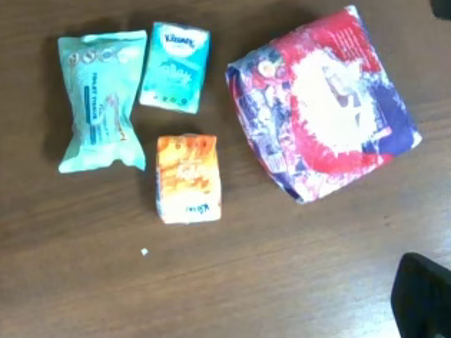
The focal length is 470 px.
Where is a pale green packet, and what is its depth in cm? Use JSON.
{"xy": [100, 58], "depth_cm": 39.6}
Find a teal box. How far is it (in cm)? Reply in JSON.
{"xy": [181, 45], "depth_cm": 41.3}
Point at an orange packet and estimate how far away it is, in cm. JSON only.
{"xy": [186, 152], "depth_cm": 40.7}
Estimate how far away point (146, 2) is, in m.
0.444
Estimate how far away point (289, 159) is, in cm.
38.8
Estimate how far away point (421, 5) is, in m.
0.462
